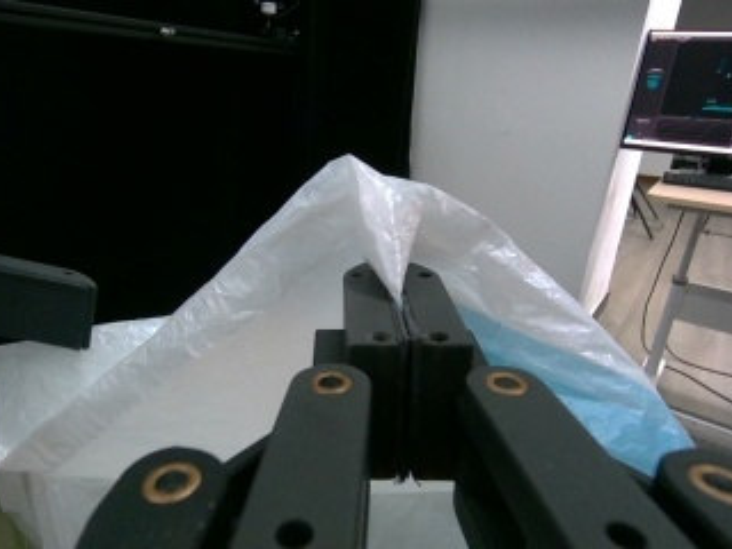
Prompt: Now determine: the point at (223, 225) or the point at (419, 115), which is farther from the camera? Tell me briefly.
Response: That's the point at (419, 115).

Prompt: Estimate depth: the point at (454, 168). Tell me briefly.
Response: Looks like 6.3 feet.

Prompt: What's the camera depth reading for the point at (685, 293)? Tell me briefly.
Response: Depth: 5.6 feet.

